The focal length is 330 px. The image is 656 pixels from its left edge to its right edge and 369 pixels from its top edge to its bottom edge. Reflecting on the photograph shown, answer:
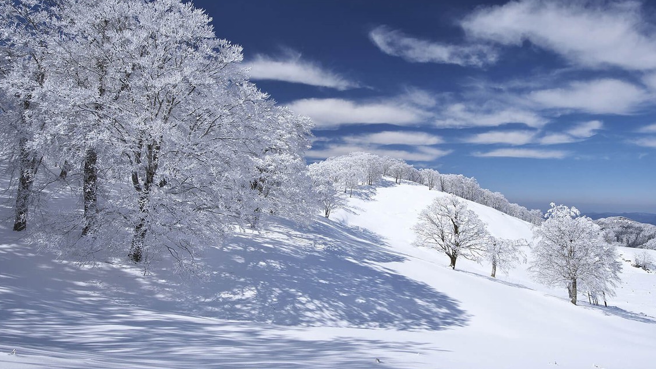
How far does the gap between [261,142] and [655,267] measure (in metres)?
94.2

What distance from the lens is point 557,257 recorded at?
2645cm

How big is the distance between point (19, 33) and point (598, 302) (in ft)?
171

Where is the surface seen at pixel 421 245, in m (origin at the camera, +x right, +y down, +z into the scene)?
(11.40, 7.18, 38.32)

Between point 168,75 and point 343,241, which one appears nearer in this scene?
point 168,75

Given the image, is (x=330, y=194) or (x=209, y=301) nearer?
(x=209, y=301)

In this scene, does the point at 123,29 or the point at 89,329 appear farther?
the point at 123,29

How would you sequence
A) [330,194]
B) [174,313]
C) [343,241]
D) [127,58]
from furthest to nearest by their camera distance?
[330,194], [343,241], [127,58], [174,313]

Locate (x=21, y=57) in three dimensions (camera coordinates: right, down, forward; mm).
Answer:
(-11430, -4858, 13723)

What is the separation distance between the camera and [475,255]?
40913mm

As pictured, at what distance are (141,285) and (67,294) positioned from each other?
7.26 feet

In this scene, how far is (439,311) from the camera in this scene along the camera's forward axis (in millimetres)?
15542

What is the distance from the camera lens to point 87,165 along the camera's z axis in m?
14.0

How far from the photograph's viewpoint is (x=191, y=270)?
13522 millimetres

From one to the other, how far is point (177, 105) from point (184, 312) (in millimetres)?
7579

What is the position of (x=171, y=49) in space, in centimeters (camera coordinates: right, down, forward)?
(-595, -530, 1332)

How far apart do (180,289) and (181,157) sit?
4.94 metres

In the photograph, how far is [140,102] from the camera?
522 inches

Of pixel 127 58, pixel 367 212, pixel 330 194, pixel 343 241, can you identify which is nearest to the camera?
pixel 127 58

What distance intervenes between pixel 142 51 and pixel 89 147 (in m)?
4.23

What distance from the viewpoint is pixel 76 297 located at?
1099cm

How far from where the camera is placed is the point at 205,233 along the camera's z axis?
12.9m

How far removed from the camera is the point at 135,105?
1328cm
